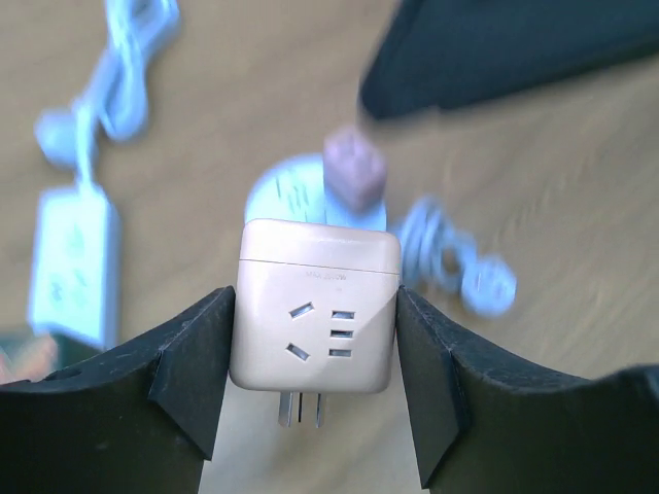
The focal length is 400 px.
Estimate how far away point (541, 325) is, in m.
0.30
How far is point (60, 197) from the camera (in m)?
0.30
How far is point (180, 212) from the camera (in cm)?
32.9
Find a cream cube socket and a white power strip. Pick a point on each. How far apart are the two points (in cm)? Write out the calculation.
Cream cube socket: pixel (316, 287), depth: about 13.3 cm
White power strip: pixel (74, 287), depth: about 27.0 cm
Difference across the image: about 16.9 cm
Depth difference = 27.0 - 13.3 = 13.7 cm
Distance = sqrt(difference across the image^2 + depth difference^2) = sqrt(16.9^2 + 13.7^2) = 21.8 cm
